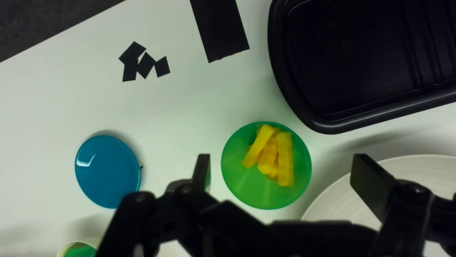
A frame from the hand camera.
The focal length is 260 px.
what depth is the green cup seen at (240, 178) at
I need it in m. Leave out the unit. 0.250
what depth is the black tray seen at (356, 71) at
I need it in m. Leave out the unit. 0.268
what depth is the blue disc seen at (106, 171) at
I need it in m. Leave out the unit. 0.344
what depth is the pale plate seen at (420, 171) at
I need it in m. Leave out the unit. 0.253
